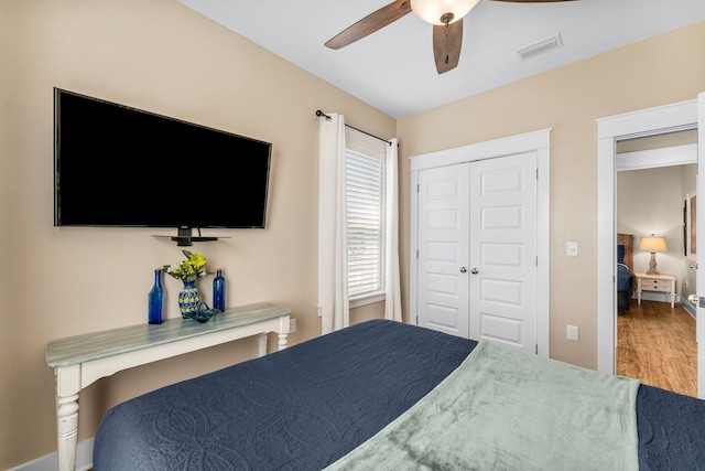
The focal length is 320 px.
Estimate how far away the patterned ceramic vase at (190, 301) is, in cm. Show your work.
Edges: (188, 279), (191, 318)
Actual size ≈ 24.3 cm
Size in the image = √((191 - 188)² + (318 - 279)²) = 39 px
Depth = focal length · actual size / size in the image = 320 · 24.3 / 39 = 199.4 cm
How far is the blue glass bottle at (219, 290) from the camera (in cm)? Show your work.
Edges: (219, 269), (219, 312)
Actual size ≈ 29.0 cm
Size in the image = 312 - 269 = 43 px
Depth = focal length · actual size / size in the image = 320 · 29.0 / 43 = 215.8 cm
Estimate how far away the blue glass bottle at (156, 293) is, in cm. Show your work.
Edges: (156, 269), (155, 324)
Actual size ≈ 32.9 cm
Size in the image = √((156 - 155)² + (324 - 269)²) = 55 px
Depth = focal length · actual size / size in the image = 320 · 32.9 / 55 = 191.4 cm
